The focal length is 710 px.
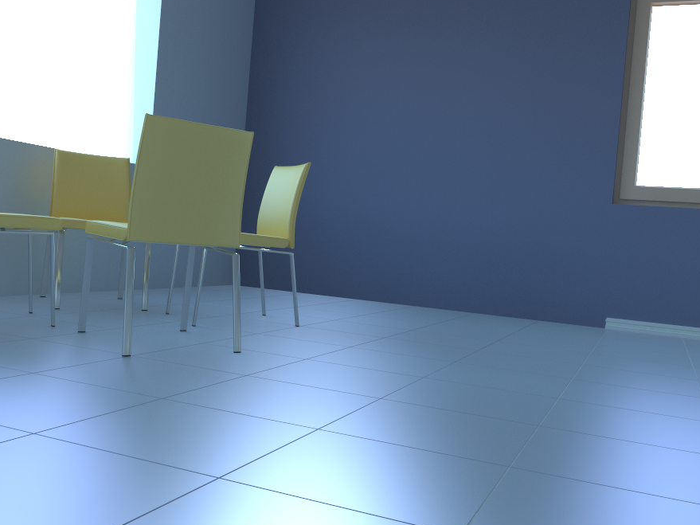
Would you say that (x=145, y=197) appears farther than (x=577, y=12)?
No

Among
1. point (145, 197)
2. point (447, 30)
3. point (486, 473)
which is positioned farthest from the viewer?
point (447, 30)

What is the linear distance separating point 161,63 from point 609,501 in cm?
367

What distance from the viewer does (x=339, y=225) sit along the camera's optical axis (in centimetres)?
468

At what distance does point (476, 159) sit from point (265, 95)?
5.18 ft

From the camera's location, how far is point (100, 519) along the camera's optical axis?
925 millimetres

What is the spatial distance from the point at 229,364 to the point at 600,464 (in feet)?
3.59

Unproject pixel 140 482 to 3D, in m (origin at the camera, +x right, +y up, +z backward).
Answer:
(-0.31, -0.33, -1.07)

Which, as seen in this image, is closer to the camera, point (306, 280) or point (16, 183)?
point (16, 183)

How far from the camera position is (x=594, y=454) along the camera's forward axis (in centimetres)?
140

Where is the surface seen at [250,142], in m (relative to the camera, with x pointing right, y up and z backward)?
(-0.31, 0.38, -2.22)

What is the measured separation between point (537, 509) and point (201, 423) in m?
0.68

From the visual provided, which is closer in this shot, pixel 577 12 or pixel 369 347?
pixel 369 347

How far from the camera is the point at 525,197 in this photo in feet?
13.8

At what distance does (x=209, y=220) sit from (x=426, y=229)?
243 cm

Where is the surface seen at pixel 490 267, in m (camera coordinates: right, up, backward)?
(0.86, -0.03, -4.28)

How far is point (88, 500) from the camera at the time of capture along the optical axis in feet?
3.24

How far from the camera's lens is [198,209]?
217cm

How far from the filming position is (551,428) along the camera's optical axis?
159 cm

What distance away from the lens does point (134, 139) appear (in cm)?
413

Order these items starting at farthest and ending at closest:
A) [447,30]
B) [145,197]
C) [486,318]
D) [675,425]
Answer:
[447,30] > [486,318] > [145,197] > [675,425]

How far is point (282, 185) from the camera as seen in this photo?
314 centimetres

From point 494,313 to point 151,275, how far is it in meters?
2.06
